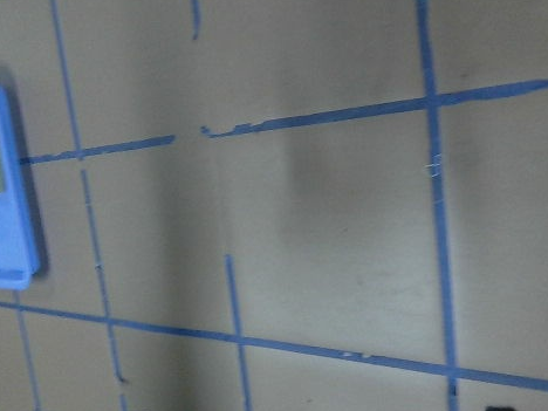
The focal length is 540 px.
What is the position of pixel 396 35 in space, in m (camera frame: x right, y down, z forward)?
(0.104, -0.145, 0.470)

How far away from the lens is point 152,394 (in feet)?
2.420

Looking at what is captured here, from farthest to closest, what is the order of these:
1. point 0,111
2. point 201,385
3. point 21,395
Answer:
point 21,395, point 0,111, point 201,385

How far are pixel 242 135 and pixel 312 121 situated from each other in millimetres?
86

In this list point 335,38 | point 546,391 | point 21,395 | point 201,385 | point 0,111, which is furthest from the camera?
point 21,395

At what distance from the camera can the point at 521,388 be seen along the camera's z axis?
0.451 metres

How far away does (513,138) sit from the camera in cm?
42.8

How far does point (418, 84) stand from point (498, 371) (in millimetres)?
254

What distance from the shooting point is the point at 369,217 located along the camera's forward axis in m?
0.510

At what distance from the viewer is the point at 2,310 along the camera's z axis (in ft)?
3.085

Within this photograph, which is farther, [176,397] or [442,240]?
[176,397]

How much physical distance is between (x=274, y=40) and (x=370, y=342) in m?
0.311

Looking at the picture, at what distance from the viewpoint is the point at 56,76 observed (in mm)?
748

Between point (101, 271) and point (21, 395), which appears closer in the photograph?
point (101, 271)

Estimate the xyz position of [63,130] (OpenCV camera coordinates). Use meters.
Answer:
(-0.291, -0.104, 0.759)

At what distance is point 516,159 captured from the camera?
0.429m

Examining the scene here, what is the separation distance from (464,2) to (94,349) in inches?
26.29

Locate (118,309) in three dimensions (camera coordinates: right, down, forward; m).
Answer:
(-0.215, 0.144, 0.750)

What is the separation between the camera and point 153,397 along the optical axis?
0.737 metres

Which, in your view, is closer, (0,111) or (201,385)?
(201,385)

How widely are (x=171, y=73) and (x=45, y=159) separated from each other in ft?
0.944

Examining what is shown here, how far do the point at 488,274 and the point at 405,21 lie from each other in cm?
22.4

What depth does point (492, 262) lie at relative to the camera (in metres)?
0.451
